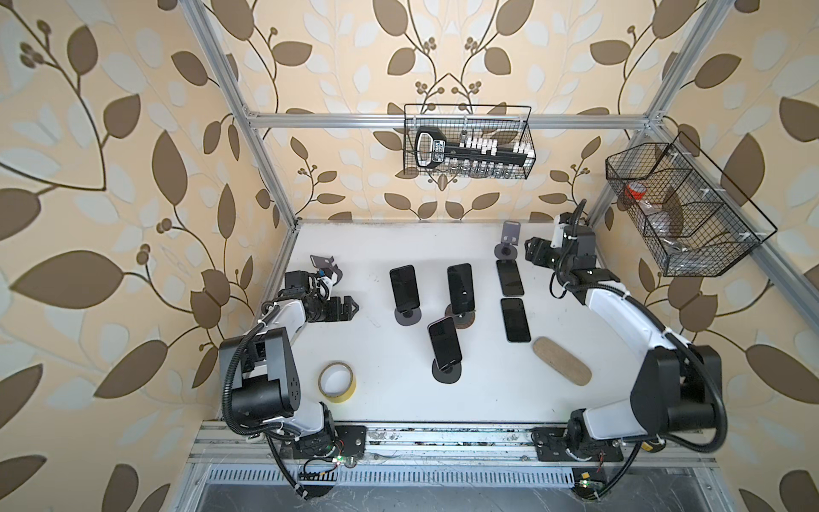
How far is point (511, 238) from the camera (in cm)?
108.8
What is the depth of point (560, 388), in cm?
84.7
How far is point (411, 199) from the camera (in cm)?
117.8
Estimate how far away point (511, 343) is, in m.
0.915
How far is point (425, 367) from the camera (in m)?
0.874
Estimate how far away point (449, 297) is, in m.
0.894
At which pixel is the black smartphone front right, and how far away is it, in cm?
(510, 279), 105.8 cm
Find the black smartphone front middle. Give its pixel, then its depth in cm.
(444, 339), 78.9 cm
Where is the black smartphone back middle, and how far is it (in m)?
(459, 275), 0.880 m
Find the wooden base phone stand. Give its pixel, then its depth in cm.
(463, 321), 96.4 cm
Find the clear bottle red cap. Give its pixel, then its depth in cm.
(651, 212), 70.8 cm
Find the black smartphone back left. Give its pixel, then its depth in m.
(407, 289), 0.911 m
